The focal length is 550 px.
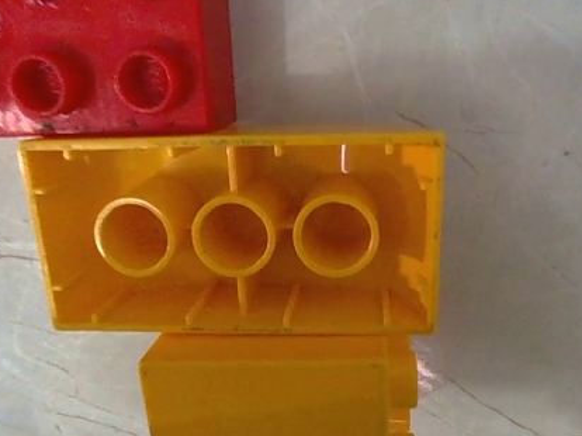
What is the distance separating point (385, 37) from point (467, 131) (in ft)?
0.07

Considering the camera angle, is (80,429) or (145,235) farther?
(80,429)

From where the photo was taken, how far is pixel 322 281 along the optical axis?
0.10 meters

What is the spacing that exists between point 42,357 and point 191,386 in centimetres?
5.5

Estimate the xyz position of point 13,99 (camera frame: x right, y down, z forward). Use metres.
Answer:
(-0.042, -0.018, 0.086)

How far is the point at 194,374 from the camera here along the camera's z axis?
0.09 m

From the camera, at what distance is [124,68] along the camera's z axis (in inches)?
3.31

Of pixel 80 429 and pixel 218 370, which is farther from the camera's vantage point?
pixel 80 429

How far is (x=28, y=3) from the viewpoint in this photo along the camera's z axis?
0.279ft

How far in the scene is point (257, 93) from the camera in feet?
0.34

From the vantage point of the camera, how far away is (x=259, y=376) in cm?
8.3

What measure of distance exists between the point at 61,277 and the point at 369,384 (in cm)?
5.3

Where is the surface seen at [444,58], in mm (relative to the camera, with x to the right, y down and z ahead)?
(27, -28, 97)

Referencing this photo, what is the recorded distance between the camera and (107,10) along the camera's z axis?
0.274ft

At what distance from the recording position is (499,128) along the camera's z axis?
99 mm

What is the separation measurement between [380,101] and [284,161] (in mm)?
21

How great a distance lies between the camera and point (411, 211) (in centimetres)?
9.1

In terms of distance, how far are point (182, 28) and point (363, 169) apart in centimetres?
3.5

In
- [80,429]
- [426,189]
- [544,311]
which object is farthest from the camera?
[80,429]

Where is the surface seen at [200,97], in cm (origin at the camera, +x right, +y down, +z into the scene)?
(-1.4, -1.8, 8.6)

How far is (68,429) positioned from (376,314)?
8.3cm

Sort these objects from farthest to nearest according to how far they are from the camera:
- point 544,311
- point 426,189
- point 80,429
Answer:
point 80,429 > point 544,311 > point 426,189
